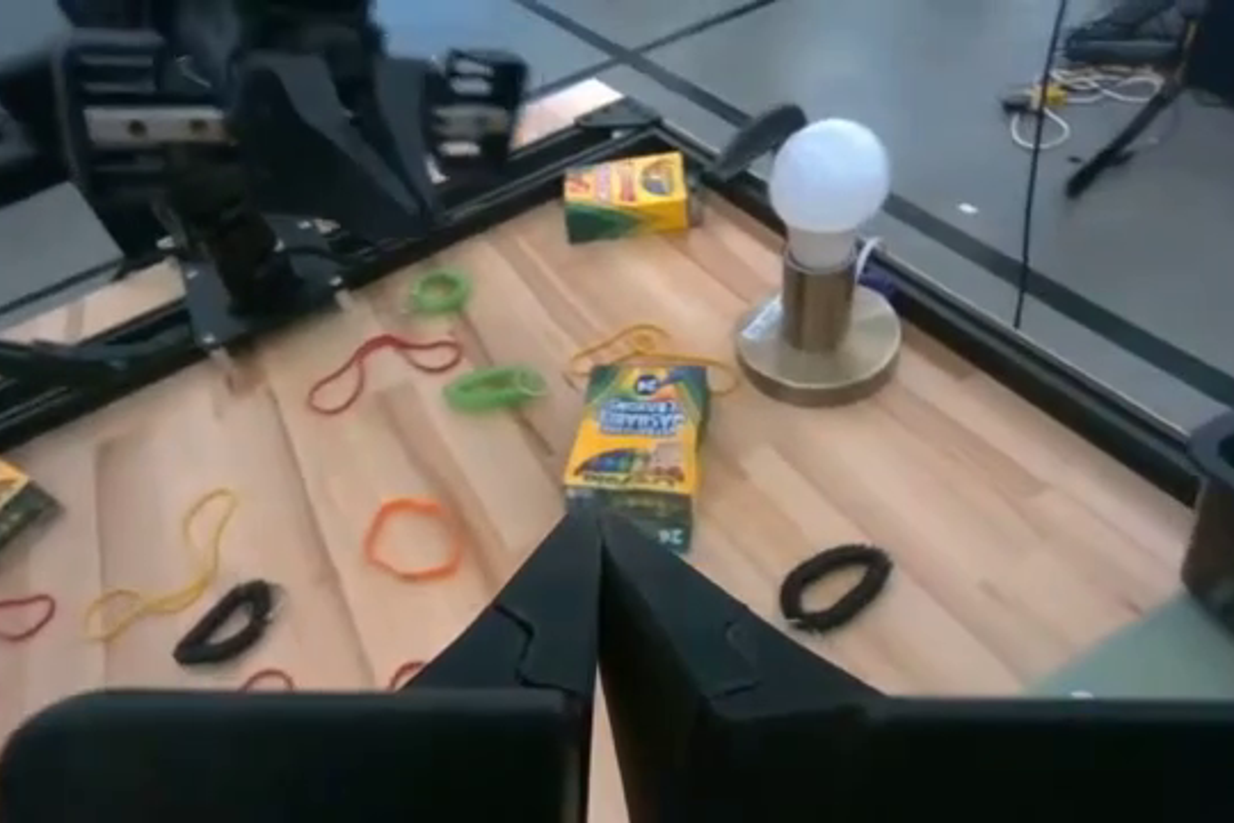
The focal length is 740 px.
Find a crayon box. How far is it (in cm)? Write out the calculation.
Position in the image: (645, 412)
Edges: (575, 440), (697, 460)
Size in pixels = sqrt((697 - 575)**2 + (460 - 440)**2) = 124 px
True size ~ 7.0 cm
Depth = focal length * true size / size in pixels = 740 * 7.0 / 124 = 41.8 cm
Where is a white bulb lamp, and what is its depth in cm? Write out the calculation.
Position in the image: (819, 341)
Edges: (818, 124), (818, 403)
Size in pixels = 403 - 124 = 279 px
True size ~ 15.6 cm
Depth = focal length * true size / size in pixels = 740 * 15.6 / 279 = 41.4 cm
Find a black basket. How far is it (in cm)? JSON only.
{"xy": [1230, 552], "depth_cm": 15.8}
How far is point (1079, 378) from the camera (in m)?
0.396
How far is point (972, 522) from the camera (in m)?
0.372
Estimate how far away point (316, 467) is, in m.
0.491
